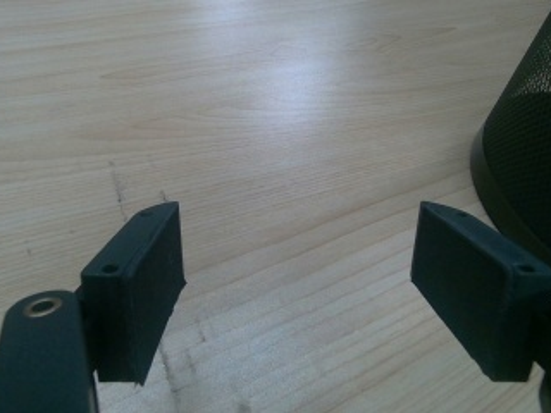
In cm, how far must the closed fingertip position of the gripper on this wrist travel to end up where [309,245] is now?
7.4

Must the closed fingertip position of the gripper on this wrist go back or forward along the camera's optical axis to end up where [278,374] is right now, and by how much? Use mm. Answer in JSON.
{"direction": "forward", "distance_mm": 33}

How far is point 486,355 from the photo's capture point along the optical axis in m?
0.076

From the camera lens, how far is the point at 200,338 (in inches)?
5.93

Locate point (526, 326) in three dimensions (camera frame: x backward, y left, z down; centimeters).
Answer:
(-7.2, -4.7, 2.3)

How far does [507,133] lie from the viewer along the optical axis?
21.5 cm

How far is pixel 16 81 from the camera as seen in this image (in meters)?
0.225

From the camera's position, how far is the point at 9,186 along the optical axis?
178 mm

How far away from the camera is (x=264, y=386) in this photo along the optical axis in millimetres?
144

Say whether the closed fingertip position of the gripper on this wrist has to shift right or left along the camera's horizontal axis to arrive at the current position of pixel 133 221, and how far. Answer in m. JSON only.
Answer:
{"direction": "left", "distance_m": 0.040}

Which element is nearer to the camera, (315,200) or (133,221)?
(133,221)

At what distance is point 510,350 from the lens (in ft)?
0.240

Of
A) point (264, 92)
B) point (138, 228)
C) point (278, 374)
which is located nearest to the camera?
point (138, 228)

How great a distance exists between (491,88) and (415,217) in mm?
172

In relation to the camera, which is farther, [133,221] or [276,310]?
[276,310]

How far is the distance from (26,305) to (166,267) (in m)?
0.030

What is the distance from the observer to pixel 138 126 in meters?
0.217

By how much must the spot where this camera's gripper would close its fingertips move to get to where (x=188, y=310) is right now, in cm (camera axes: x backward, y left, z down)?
(-4.3, 4.2, 3.6)

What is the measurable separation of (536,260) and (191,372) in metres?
0.120

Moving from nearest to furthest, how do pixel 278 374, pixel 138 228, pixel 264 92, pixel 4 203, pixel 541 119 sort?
pixel 138 228 < pixel 278 374 < pixel 4 203 < pixel 541 119 < pixel 264 92

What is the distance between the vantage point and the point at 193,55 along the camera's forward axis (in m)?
0.271

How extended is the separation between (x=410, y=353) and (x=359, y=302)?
3.0 centimetres

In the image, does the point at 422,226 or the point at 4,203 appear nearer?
the point at 422,226

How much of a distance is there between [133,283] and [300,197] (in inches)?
5.66

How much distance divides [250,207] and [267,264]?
1.33 inches

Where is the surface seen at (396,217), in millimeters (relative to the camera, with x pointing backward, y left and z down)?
(-206, -66, 6)

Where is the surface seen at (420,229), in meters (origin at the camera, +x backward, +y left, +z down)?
(-0.103, -0.039, 0.006)
